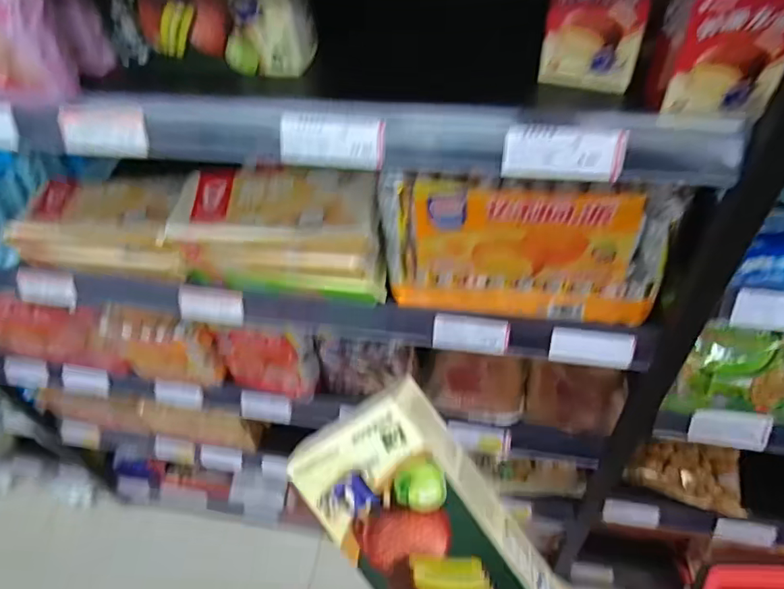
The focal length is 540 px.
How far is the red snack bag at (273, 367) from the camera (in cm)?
91.0
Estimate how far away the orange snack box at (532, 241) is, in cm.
62.8
